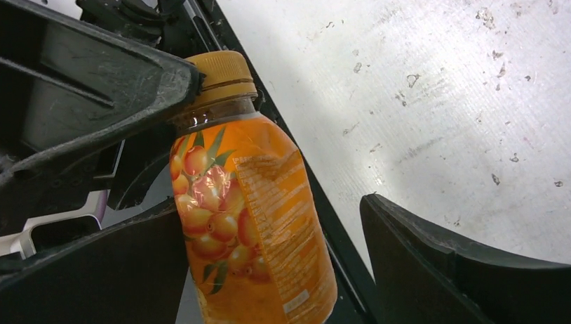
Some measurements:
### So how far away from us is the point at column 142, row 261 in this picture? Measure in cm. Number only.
8.9

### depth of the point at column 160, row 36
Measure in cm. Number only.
36.6

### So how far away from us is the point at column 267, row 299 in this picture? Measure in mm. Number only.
105

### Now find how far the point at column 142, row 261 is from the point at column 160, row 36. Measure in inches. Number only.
13.7

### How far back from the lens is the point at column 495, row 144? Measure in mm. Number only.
276

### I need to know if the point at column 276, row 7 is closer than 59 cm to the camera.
Yes.

